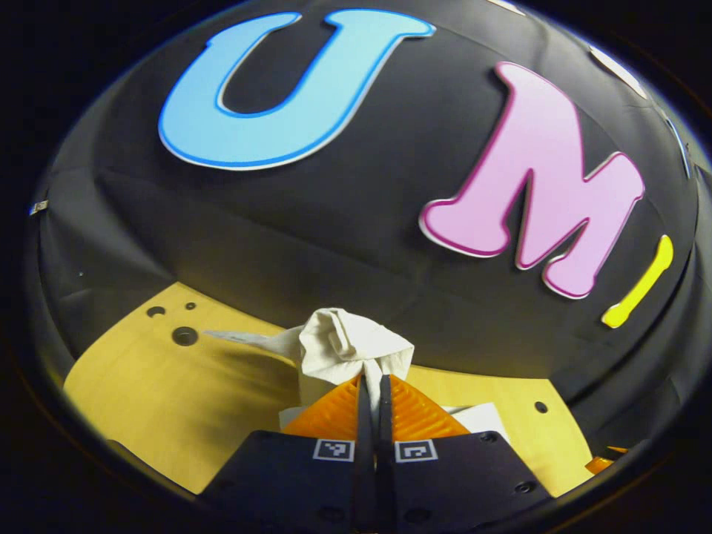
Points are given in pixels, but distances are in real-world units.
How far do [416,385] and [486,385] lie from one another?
0.19 m

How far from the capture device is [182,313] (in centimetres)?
39.5

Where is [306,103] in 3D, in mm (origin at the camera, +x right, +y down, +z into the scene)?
(-56, -192, 187)

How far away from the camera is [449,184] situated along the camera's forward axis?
22.2cm

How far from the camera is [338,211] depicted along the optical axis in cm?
25.9

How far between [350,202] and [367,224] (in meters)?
0.04

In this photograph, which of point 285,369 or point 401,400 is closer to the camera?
point 401,400

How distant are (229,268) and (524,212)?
431 millimetres

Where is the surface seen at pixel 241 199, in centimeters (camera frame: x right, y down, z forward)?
(-14.5, -9.5, 26.3)

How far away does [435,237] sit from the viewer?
0.26 metres

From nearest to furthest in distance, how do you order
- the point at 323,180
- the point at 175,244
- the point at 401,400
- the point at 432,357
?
the point at 401,400 → the point at 323,180 → the point at 175,244 → the point at 432,357

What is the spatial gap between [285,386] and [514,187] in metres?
0.44

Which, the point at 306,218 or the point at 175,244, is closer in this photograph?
the point at 306,218

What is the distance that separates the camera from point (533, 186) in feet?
0.66

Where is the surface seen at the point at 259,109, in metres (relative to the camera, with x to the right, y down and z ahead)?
(-0.111, -0.196, 0.191)

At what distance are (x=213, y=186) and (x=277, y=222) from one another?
4.37 inches

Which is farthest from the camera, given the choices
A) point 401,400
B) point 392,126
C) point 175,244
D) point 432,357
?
point 432,357

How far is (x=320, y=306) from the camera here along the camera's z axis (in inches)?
14.43

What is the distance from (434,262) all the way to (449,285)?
0.05 meters

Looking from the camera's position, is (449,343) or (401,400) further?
(449,343)

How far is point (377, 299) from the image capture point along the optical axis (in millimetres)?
333

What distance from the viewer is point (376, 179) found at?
23.2 cm

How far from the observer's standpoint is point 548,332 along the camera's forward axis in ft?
1.10
